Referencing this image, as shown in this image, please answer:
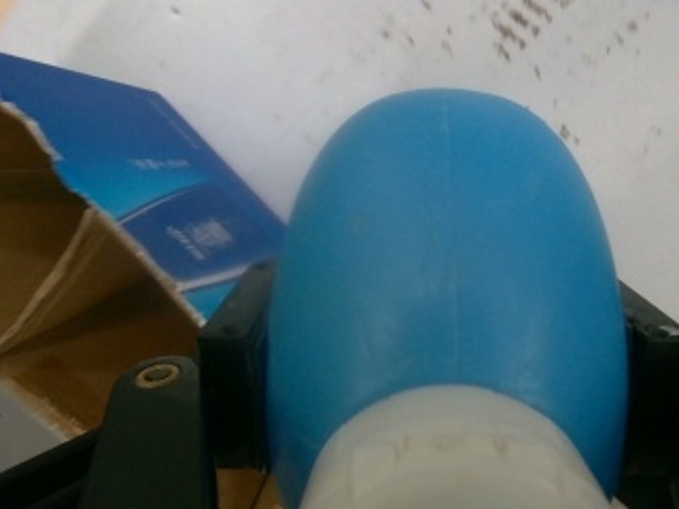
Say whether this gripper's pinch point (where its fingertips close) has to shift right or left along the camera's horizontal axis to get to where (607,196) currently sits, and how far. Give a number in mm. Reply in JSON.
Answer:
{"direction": "right", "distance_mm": 167}

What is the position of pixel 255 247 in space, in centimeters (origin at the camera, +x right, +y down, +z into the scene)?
(-5.0, -0.4, 28.5)

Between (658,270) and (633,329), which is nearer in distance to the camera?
(633,329)

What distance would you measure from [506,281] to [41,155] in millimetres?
338

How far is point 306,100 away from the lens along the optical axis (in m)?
0.33

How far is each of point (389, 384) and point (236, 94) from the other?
12.38 inches

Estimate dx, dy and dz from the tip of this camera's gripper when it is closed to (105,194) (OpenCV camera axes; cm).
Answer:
(-12.0, -3.4, 9.6)

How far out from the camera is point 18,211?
303 millimetres

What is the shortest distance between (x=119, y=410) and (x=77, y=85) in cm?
25.4

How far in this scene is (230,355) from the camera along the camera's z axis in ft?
0.24

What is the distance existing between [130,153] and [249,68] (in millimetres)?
121

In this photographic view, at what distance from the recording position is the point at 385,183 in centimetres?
7.7

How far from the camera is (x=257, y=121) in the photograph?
0.34m

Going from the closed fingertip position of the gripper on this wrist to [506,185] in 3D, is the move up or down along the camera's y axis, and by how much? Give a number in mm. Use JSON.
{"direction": "up", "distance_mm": 19}

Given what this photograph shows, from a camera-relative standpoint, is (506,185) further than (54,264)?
No

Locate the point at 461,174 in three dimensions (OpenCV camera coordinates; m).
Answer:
(0.021, -0.013, 0.076)

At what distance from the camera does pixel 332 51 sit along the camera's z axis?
1.042 ft

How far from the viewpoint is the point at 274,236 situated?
0.32 metres

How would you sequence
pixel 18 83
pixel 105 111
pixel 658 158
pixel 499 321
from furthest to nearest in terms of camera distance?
pixel 658 158, pixel 105 111, pixel 18 83, pixel 499 321

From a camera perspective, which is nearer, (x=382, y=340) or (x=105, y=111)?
(x=382, y=340)

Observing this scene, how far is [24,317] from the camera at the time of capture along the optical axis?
0.701 feet

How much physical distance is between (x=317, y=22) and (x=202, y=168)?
127 millimetres

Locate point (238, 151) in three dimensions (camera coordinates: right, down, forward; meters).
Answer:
(-0.073, -0.076, 0.346)

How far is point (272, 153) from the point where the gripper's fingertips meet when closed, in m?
0.25

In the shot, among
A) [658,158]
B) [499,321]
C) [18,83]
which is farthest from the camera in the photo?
[658,158]

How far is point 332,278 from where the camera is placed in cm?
7.3

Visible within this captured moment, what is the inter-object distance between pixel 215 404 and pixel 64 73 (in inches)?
10.07
